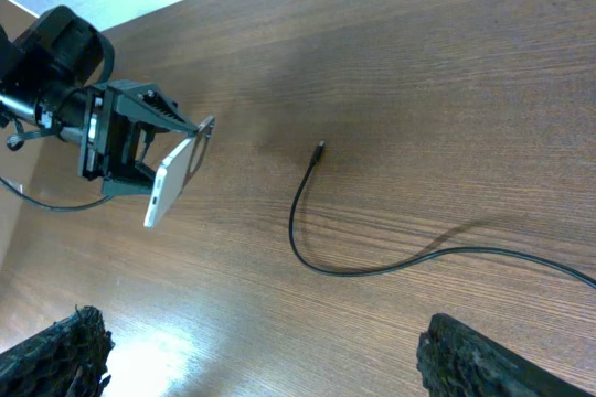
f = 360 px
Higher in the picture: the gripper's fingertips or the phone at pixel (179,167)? In the picture, the phone at pixel (179,167) appears higher than the gripper's fingertips.
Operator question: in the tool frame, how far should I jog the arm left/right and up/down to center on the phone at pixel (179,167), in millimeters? Move 84mm to the left and 42mm down.
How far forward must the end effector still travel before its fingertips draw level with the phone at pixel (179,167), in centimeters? Still 24.3cm.
